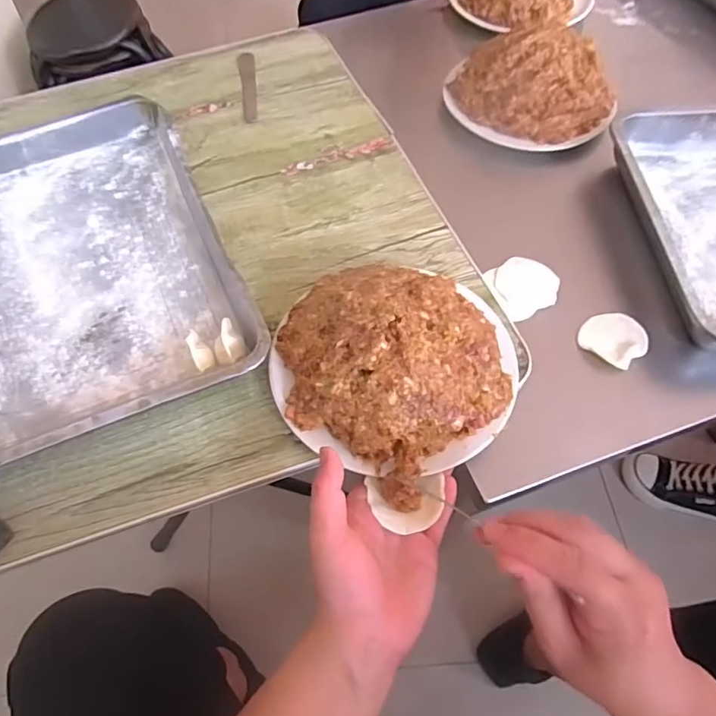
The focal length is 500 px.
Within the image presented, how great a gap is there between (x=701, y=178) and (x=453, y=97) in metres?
0.328

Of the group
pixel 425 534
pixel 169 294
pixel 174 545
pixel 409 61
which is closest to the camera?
pixel 425 534

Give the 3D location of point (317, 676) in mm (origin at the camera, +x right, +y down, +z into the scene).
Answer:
(-26, 204, 298)

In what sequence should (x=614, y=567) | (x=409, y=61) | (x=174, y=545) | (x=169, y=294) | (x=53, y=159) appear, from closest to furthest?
(x=614, y=567)
(x=169, y=294)
(x=53, y=159)
(x=174, y=545)
(x=409, y=61)

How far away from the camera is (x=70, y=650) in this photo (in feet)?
1.417

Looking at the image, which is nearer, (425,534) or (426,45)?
(425,534)

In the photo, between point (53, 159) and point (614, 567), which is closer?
point (614, 567)

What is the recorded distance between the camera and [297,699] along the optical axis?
29.0cm

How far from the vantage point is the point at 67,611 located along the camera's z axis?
17.29 inches

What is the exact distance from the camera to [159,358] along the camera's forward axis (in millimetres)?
478

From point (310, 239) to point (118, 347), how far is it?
0.236m

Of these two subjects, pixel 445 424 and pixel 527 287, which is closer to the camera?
pixel 445 424

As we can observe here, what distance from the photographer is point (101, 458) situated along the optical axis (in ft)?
1.400

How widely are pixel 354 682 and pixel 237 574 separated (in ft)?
2.275

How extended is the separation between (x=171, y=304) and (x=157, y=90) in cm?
38.2

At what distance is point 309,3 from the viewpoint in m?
1.081

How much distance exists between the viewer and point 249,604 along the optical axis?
0.906m

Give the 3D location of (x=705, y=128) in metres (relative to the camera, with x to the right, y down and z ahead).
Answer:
(0.425, -0.277, 0.692)

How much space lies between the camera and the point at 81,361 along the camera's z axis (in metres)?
0.478

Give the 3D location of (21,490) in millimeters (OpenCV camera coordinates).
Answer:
(-297, 117, 409)

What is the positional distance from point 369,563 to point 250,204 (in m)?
0.440

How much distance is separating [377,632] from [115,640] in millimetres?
332

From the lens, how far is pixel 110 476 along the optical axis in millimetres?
419
